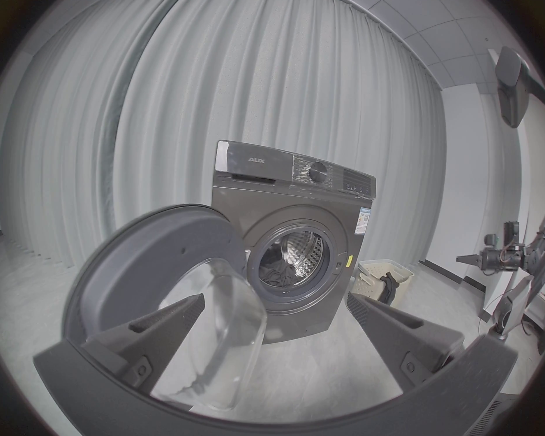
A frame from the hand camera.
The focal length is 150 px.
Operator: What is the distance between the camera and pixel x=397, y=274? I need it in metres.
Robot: The z-distance from the camera to pixel x=397, y=274 is 0.864 metres.
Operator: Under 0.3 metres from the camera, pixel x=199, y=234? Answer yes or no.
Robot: yes
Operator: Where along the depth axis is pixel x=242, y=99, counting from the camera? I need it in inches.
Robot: The distance between the lens and pixel x=242, y=99 is 28.1 inches.
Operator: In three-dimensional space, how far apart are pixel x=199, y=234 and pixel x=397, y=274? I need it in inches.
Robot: In the real scene, pixel x=199, y=234 and pixel x=397, y=274 are separated by 50.3 inches, point to point.
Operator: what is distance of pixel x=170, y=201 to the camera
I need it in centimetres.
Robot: Pixel x=170, y=201 appears at a camera distance of 73.5 centimetres.
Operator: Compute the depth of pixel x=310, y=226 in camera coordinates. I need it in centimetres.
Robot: The estimated depth of pixel x=310, y=226 from the camera is 49.8 centimetres.
